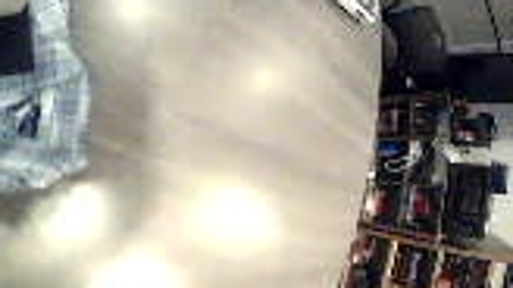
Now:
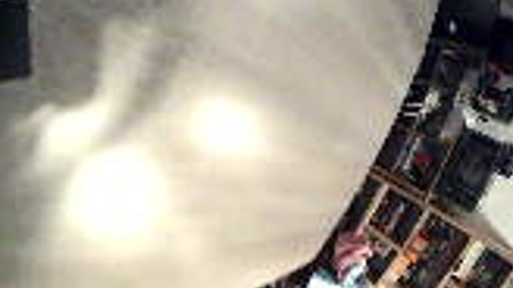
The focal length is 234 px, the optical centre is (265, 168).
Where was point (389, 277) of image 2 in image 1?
out of view
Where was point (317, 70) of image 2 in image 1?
[298, 142]
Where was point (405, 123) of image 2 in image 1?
[394, 178]
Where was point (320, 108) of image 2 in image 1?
[305, 166]
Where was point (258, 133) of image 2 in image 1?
[268, 186]
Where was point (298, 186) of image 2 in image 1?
[303, 226]
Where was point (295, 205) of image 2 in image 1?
[304, 242]
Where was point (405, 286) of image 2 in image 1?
out of view
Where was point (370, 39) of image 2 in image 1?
[329, 115]
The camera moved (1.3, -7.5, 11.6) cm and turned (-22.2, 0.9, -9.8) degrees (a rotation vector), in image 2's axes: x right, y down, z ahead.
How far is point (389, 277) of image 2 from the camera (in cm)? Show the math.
Match in image 1: out of view, so can't triangulate
Depth ~ 161.6 cm
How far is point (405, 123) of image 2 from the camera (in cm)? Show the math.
Match in image 1: (394, 178)
Lens distortion: too large to triangulate
Depth ~ 169.8 cm
